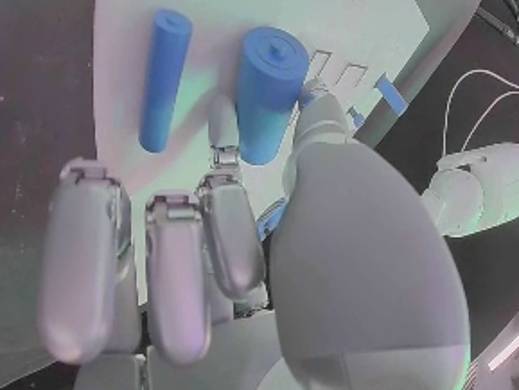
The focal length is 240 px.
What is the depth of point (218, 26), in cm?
9.7
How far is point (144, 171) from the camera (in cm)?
12.8
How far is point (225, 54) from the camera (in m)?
0.111
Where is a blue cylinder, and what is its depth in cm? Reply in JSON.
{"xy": [171, 33], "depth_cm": 6.9}
